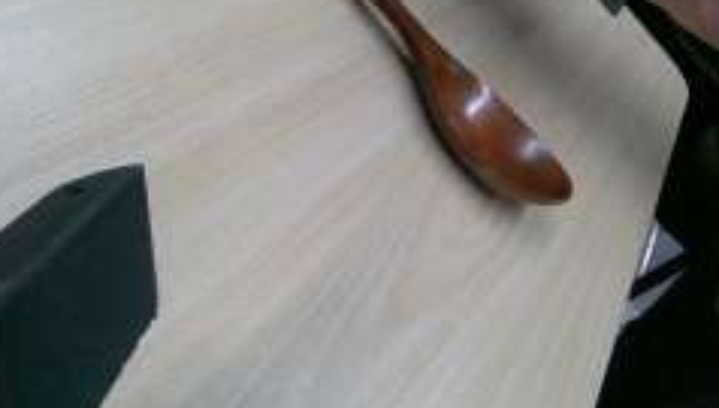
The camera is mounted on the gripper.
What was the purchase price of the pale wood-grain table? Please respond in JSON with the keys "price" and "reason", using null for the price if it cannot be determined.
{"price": null, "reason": "The purchase price cannot be determined from the photo."}
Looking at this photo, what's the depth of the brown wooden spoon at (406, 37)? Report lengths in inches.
Around 9.0 inches
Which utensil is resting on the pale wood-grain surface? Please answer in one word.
Spoon
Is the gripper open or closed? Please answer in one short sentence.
The gripper is open.
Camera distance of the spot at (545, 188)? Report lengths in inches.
Around 8.7 inches
